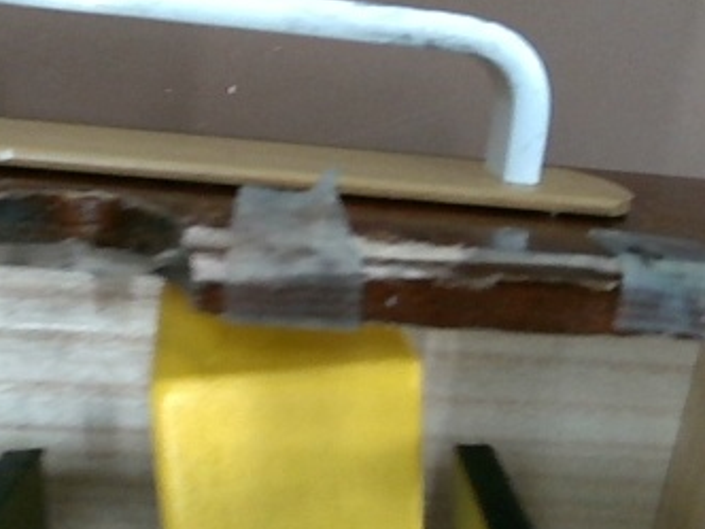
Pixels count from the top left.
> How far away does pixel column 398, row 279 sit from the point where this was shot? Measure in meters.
0.121 m
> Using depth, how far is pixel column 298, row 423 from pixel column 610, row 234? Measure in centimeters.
6.2 cm
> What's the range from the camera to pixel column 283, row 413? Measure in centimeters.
14.2 cm
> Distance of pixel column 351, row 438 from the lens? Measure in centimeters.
14.6 cm
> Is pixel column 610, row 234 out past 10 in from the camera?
no
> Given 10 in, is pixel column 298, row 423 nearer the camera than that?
yes
